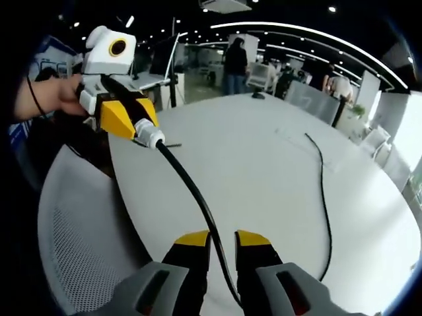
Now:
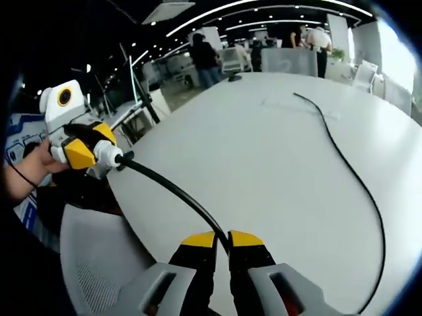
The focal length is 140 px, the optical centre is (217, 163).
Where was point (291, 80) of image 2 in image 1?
[307, 119]
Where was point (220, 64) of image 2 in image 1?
[248, 75]
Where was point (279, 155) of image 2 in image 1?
[276, 181]
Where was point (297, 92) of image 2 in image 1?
[308, 133]
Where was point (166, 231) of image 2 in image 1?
[157, 211]
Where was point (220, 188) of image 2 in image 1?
[219, 190]
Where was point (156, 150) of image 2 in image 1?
[167, 132]
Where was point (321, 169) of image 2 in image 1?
[305, 206]
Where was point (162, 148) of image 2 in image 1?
[173, 133]
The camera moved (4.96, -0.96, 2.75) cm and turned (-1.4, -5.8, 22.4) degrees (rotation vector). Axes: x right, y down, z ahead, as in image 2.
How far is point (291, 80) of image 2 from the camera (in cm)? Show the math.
In image 1: (307, 119)
Lens distortion: too large to triangulate
Depth by eye ~ 65.2 cm
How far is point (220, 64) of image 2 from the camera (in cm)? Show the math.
In image 1: (248, 75)
Lens distortion: too large to triangulate
Depth by eye ~ 244.5 cm
